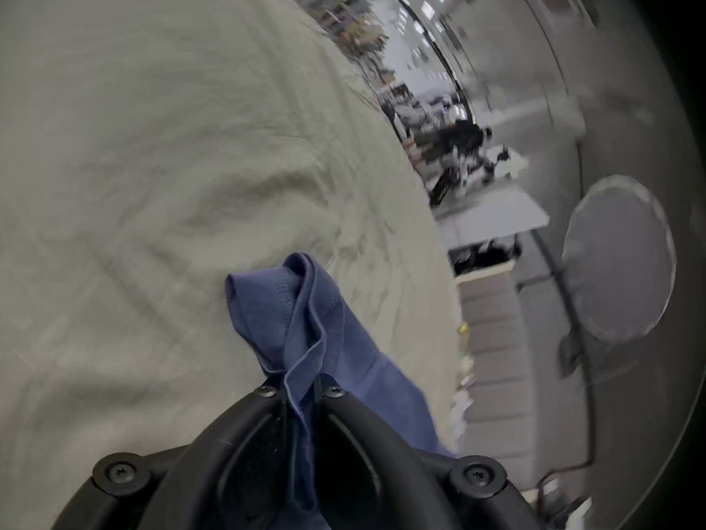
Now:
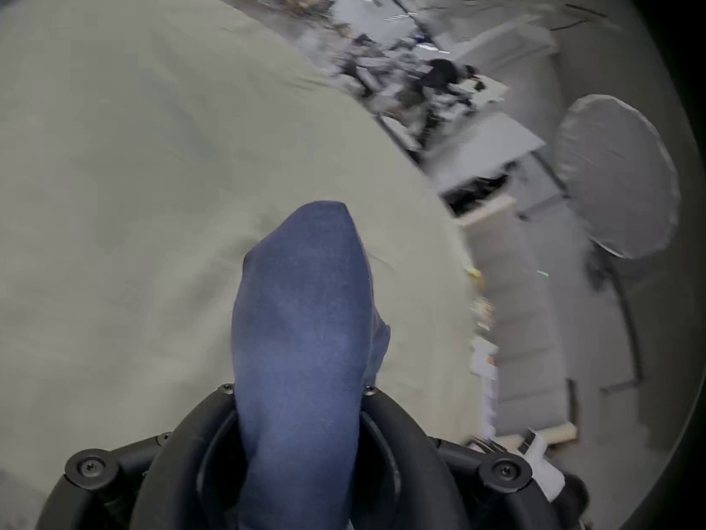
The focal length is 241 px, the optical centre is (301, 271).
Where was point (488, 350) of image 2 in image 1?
[465, 406]
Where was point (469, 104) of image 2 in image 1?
[490, 171]
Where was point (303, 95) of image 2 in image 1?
[359, 96]
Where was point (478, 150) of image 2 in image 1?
[486, 219]
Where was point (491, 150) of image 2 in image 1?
[498, 222]
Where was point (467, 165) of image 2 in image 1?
[471, 231]
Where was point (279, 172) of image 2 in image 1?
[339, 131]
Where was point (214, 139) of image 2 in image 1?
[288, 67]
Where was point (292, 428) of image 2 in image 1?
moved
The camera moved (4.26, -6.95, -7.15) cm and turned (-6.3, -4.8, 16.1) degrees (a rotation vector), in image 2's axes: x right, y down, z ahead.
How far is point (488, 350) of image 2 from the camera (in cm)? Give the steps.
Match in image 1: (465, 406)
Lens distortion: too large to triangulate
Depth ≈ 63.3 cm
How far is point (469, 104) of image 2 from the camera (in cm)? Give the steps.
Match in image 1: (490, 171)
Lens distortion: too large to triangulate
Depth ≈ 170.4 cm
